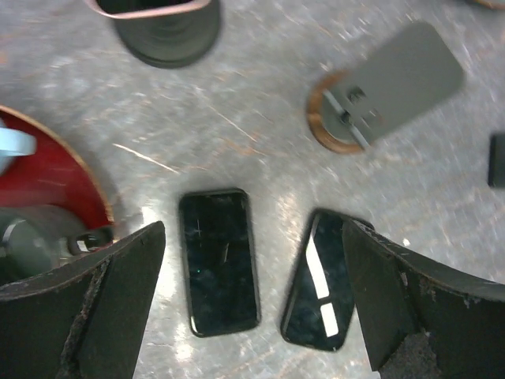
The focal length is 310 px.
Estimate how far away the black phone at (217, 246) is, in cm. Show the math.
Actual size ~ 14.8 cm
Edge pixels: (212, 192), (226, 333)
Apparent size = sqrt((226 - 212)**2 + (333 - 192)**2) = 142 px
Distance = focal length * actual size / apparent size = 310 * 14.8 / 142 = 32.3 cm
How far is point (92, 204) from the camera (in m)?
0.302
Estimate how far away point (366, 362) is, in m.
0.358
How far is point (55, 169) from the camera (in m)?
0.298
